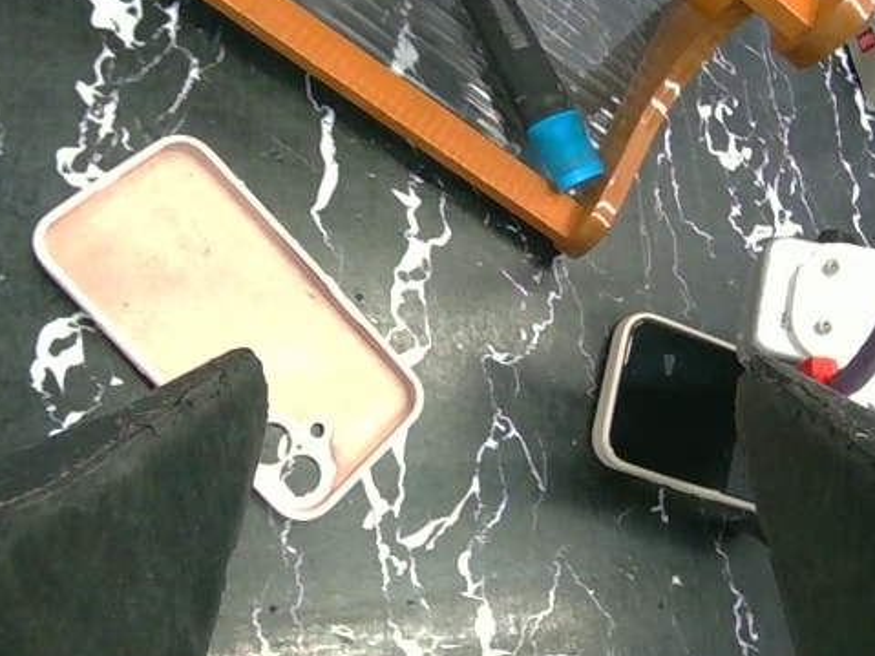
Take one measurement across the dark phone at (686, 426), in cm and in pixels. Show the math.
Real size ≈ 6.9 cm
Edges: (672, 477), (712, 342)
Size in the image = √((712 - 672)² + (477 - 342)²) = 141 px
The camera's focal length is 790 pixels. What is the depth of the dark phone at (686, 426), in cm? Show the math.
Distance from the camera = focal length · real size / size in the image = 790 · 6.9 / 141 = 38.7 cm
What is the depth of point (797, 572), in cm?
11.8
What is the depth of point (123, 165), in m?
0.303
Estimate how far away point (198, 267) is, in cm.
30.9
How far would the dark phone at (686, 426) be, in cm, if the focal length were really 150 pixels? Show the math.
Distance from the camera = focal length · real size / size in the image = 150 · 6.9 / 141 = 7.3 cm
